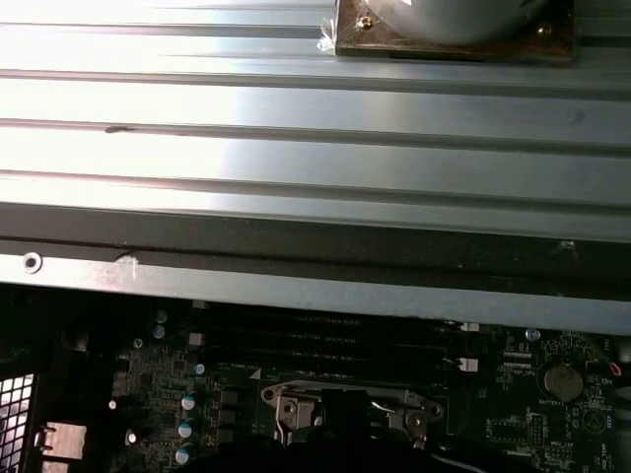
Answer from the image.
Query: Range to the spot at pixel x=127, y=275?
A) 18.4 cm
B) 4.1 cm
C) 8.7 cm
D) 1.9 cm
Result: C
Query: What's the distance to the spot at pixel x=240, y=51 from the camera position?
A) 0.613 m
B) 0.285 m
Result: B
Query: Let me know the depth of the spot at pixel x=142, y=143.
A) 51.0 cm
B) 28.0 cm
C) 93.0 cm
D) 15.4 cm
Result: B
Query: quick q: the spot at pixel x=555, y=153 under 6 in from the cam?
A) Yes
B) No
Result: B
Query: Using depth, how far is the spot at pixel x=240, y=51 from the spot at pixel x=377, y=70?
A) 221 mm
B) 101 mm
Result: B
